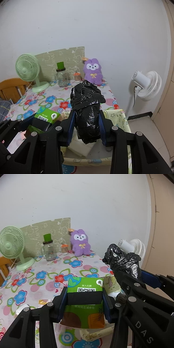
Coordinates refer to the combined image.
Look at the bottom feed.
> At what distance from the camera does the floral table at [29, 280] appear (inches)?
14.1 inches.
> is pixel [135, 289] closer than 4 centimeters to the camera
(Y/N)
N.
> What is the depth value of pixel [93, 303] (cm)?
8.6 centimeters.
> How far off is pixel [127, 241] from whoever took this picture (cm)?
87.0 centimeters.
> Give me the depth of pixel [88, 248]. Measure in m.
0.602 meters.
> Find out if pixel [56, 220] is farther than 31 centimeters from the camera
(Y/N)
Y.
